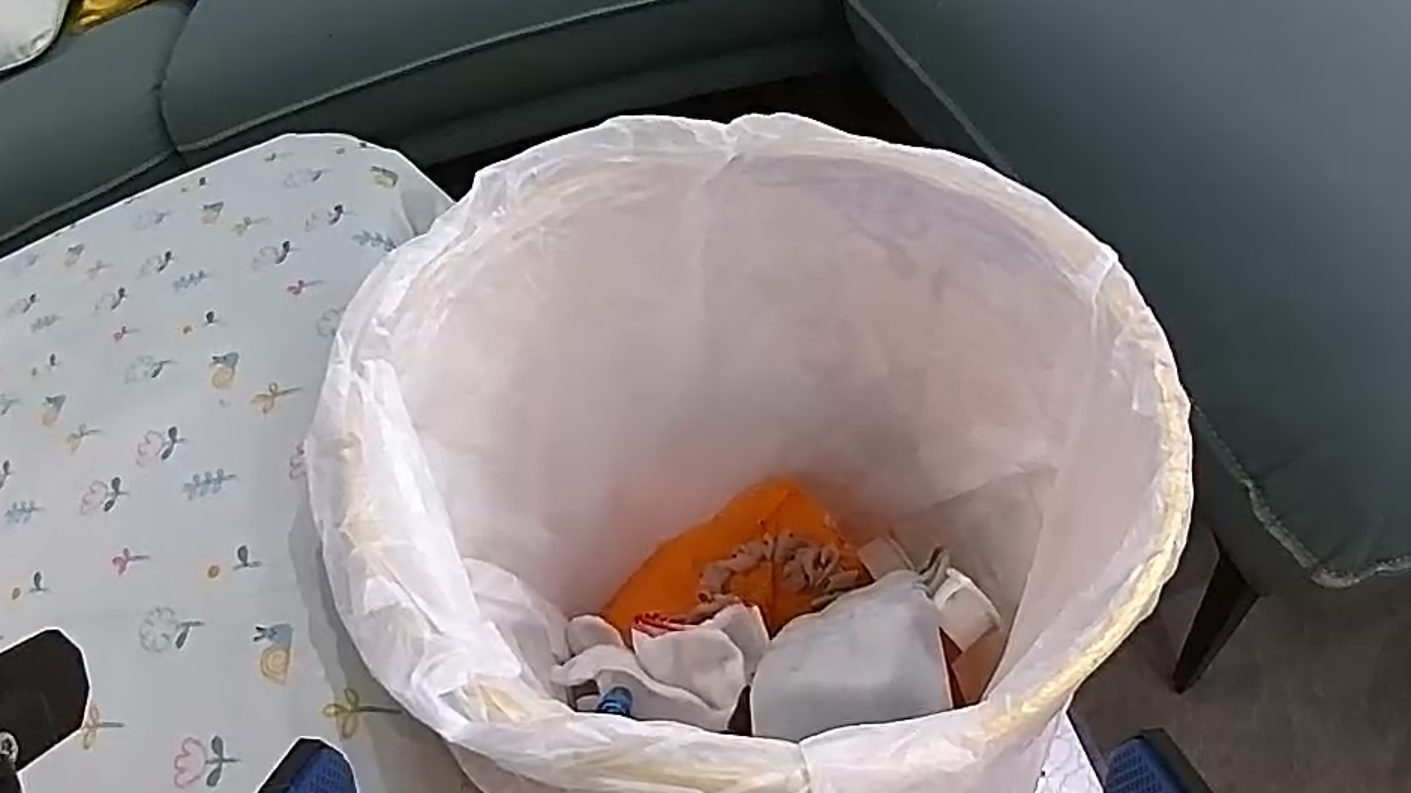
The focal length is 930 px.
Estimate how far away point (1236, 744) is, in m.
0.63
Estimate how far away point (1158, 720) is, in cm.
65.4
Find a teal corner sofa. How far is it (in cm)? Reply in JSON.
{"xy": [1254, 84], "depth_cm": 45.7}
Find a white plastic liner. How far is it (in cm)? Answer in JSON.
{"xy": [774, 294], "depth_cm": 37.1}
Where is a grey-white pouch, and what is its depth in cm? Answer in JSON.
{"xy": [864, 669], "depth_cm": 33.2}
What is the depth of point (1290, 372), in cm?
39.5
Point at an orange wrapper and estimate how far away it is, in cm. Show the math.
Location: (729, 556)
Edges: (625, 632), (836, 521)
Apparent size = √((836 − 625)² + (632 − 521)²) = 238 px
Actual size ≈ 10.6 cm
Distance from the camera = focal length × actual size ÷ apparent size = 930 × 10.6 ÷ 238 = 41.4 cm
